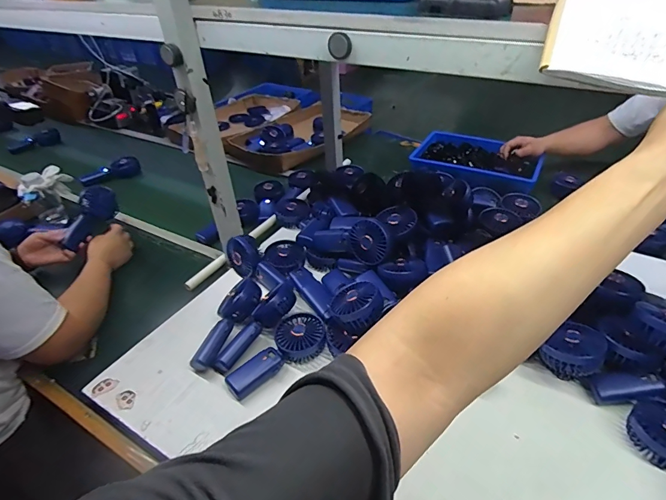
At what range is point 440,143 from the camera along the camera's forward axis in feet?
4.760

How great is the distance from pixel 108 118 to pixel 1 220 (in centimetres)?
94.4

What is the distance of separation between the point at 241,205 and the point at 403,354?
95.1cm

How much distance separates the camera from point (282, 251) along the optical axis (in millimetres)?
889

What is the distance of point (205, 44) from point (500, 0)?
0.479 m

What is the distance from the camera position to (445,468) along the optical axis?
21.42 inches

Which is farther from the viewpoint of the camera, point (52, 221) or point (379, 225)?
point (52, 221)

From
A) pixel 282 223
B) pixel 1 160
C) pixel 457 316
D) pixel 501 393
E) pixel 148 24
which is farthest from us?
pixel 1 160

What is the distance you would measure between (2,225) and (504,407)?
1.295 m

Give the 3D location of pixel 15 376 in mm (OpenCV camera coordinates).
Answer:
(-575, 230, 752)

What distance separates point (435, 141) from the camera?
1.455m

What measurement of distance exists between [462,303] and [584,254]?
0.335 feet

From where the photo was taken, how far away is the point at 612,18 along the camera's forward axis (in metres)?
0.395

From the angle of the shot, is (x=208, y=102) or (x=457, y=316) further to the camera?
(x=208, y=102)

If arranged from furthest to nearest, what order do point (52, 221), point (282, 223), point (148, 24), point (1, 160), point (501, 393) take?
point (1, 160) > point (52, 221) > point (282, 223) > point (148, 24) > point (501, 393)

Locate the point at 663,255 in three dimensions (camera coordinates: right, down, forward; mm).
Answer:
(795, 12, 965)

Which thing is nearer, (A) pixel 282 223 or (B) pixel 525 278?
(B) pixel 525 278

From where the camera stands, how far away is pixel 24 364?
0.769m

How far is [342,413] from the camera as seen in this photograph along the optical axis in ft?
0.749

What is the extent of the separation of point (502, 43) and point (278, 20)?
12.39 inches

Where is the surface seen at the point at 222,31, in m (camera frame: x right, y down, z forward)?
(-0.187, -0.371, 0.698)

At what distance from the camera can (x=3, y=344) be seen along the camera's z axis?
0.667 m

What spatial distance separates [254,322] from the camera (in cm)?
72.7
